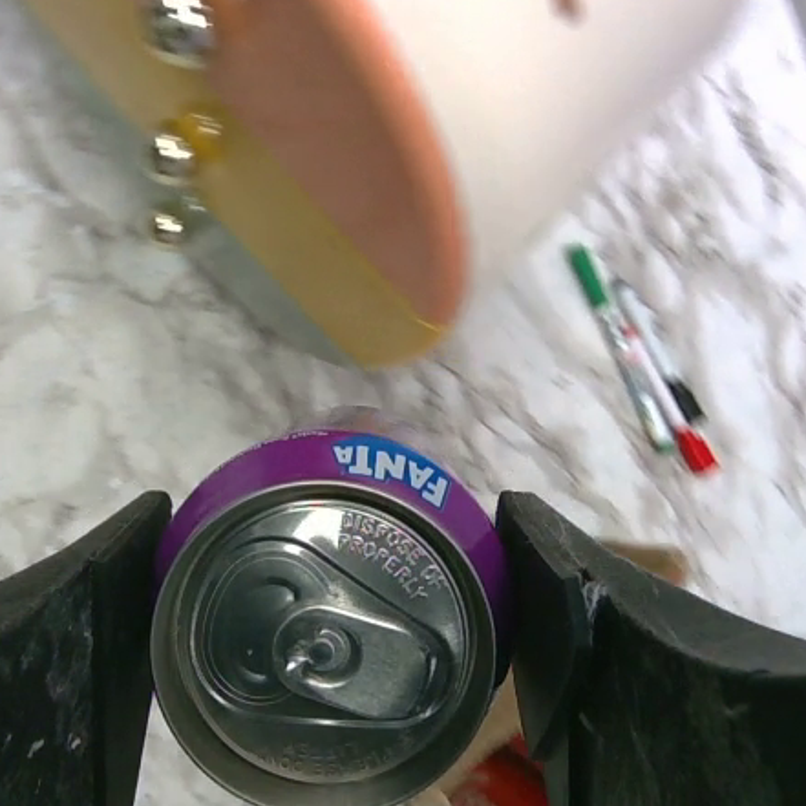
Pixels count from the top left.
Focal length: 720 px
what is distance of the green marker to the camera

45.0 centimetres

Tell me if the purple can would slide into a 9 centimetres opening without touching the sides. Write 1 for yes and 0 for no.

1

